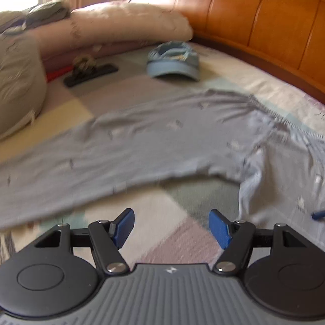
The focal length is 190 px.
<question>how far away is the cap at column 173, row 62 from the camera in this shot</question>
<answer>Somewhere near 47.0 centimetres.</answer>
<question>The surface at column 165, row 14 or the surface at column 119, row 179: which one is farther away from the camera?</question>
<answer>Looks like the surface at column 165, row 14.</answer>
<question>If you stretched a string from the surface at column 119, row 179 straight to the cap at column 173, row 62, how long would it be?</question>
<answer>approx 38.6 centimetres</answer>
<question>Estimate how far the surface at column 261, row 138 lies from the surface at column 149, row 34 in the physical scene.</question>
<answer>My estimate is 62.5 centimetres.</answer>
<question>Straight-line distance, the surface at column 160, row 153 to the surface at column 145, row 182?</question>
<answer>It's about 5.6 centimetres.</answer>
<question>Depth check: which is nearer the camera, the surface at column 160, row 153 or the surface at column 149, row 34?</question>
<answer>The surface at column 160, row 153 is closer to the camera.</answer>
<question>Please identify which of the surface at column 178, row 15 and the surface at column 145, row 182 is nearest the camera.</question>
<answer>Closer: the surface at column 145, row 182</answer>
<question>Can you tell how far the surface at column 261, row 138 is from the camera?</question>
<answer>About 31.0 centimetres from the camera.</answer>
